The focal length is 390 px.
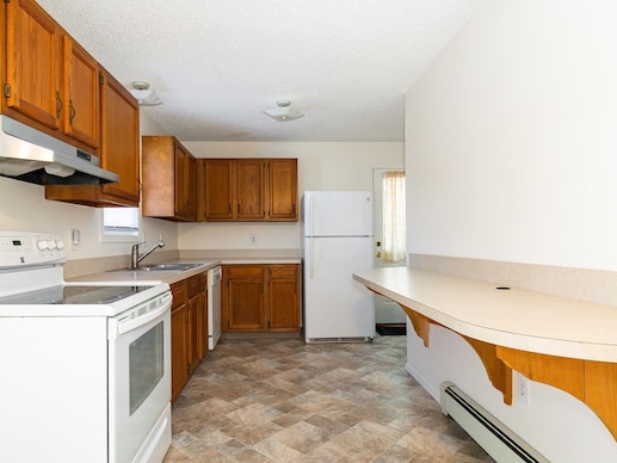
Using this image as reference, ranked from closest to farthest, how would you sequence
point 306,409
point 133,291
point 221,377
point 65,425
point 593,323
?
point 593,323 → point 65,425 → point 133,291 → point 306,409 → point 221,377

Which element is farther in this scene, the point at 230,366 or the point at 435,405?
the point at 230,366

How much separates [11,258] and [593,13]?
250cm

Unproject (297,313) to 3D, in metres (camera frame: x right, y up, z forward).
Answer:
(-0.13, -0.95, 4.56)

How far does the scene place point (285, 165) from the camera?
476cm

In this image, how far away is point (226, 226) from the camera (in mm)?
5033

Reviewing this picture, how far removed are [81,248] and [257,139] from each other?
9.05ft

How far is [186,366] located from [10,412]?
167 cm

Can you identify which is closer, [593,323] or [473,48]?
[593,323]

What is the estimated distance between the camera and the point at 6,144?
4.59 feet

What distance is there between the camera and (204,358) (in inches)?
149

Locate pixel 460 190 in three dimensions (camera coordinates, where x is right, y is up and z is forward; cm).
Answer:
(92, 25, 239)

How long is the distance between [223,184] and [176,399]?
266 centimetres

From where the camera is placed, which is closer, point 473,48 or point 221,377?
point 473,48

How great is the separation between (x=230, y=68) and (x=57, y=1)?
1.11 meters

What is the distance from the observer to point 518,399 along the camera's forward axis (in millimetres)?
1810

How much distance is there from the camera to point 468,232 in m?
2.27

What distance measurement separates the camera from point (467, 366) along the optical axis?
2310 millimetres

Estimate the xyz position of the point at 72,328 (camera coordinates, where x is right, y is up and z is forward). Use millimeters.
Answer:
(-876, -360, 1430)

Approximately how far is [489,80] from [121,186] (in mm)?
2245

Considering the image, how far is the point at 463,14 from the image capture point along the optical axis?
2.17 metres

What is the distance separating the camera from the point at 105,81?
7.31 feet

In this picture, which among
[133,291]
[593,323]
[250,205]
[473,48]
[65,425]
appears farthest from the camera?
[250,205]
